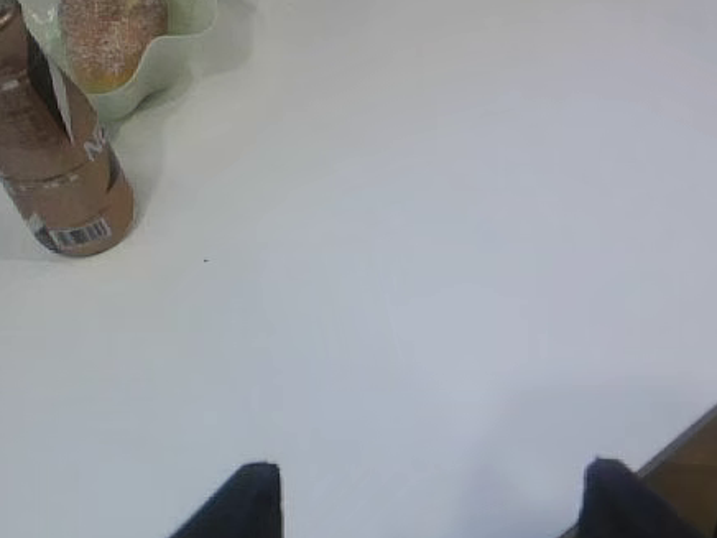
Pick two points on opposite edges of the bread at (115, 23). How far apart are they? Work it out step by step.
Real size ≈ 6.4 cm
Opposite edges: (63, 34), (167, 13)
Size in the image = √((167 - 63)² + (34 - 13)²) = 106 px
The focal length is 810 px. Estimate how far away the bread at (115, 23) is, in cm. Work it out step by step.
Depth = focal length × real size / size in the image = 810 × 6.4 / 106 = 48.9 cm
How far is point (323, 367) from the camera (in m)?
0.396
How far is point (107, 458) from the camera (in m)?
0.374
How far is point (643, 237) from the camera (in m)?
0.434
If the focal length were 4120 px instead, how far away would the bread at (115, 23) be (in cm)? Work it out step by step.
Depth = focal length × real size / size in the image = 4120 × 6.4 / 106 = 248.8 cm
